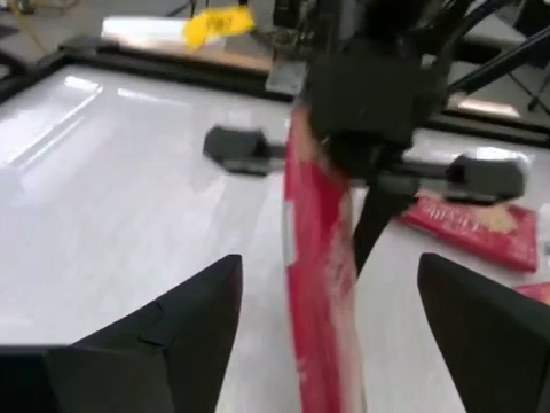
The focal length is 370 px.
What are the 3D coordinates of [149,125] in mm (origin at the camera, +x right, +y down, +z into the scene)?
(-147, -95, 448)

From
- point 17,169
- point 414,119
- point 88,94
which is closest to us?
point 414,119

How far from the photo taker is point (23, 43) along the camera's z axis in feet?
9.15

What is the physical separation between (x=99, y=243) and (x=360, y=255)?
8.15 inches

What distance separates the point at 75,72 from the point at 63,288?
0.39m

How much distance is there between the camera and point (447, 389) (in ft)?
0.77

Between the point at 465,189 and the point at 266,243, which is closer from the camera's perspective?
the point at 465,189

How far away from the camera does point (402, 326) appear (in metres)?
0.27

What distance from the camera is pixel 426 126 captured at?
535 mm

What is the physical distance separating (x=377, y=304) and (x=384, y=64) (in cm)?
19.2

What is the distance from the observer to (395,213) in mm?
198

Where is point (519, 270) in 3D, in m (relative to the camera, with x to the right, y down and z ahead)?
(0.219, 0.057, 0.317)

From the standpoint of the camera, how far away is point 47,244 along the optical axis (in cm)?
29.2

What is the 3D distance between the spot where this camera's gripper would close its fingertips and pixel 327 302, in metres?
0.03

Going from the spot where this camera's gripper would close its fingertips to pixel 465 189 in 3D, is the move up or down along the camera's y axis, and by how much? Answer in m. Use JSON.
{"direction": "up", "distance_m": 0.029}

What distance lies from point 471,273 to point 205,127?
41.1cm

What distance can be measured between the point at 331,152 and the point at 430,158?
0.35 metres

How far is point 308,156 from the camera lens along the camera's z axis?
0.491ft

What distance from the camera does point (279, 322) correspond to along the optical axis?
0.26m

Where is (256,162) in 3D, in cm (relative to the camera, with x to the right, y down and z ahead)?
(-1.0, -2.5, 21.3)

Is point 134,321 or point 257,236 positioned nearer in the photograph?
point 134,321

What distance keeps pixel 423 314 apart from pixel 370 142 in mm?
178

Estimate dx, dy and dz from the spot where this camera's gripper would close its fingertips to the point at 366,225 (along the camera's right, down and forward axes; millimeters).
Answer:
(33, -10, 90)

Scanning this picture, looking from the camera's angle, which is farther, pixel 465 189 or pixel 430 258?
pixel 465 189

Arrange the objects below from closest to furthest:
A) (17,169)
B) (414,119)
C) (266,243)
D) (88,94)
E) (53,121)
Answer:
(414,119), (266,243), (17,169), (53,121), (88,94)

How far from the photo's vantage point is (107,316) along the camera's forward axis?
0.825ft

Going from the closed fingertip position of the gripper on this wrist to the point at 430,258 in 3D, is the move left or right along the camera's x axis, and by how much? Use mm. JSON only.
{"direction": "right", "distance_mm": 25}
